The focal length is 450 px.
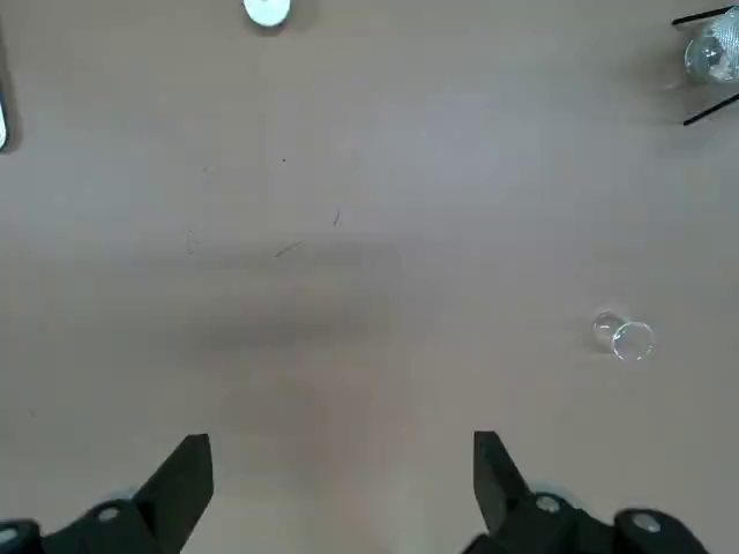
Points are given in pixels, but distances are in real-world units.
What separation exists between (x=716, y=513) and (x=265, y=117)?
830 mm

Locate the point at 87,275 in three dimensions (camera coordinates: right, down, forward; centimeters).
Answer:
(-38.6, -0.5, 60.4)

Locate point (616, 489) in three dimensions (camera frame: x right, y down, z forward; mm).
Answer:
(351, 303, 636)

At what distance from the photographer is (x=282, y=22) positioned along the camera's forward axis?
1.770ft

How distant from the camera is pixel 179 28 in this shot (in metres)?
0.54

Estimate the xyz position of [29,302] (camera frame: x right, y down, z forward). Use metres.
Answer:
(-0.472, 0.033, 0.613)

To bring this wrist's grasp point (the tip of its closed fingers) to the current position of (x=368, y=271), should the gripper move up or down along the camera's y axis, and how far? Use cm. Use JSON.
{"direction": "up", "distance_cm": 6.4}

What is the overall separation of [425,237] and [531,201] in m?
0.14

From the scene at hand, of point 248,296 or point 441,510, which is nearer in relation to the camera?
point 248,296

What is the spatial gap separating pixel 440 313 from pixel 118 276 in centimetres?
43.8

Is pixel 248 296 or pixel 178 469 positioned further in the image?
pixel 248 296

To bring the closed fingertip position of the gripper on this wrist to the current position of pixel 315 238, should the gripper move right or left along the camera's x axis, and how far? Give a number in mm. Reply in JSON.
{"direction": "left", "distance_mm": 64}

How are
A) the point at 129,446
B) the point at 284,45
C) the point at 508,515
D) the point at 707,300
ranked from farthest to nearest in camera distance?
1. the point at 129,446
2. the point at 707,300
3. the point at 284,45
4. the point at 508,515

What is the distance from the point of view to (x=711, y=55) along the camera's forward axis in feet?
1.66

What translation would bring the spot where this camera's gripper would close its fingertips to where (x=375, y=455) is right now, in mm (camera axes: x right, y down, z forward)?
(15, 197, 481)

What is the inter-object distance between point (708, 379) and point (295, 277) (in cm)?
57.7

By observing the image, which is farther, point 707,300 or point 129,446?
point 129,446

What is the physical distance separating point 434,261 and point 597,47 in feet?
1.06

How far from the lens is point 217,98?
0.56m

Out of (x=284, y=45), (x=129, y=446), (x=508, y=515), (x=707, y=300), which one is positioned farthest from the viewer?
(x=129, y=446)

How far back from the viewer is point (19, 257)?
0.60m

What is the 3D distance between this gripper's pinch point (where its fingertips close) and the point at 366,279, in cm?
44.1

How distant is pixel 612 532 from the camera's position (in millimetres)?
94

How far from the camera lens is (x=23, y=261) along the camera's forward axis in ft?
1.98

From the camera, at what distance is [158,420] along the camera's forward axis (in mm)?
637

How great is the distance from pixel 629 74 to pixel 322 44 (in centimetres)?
37.6

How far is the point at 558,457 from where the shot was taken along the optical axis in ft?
2.06
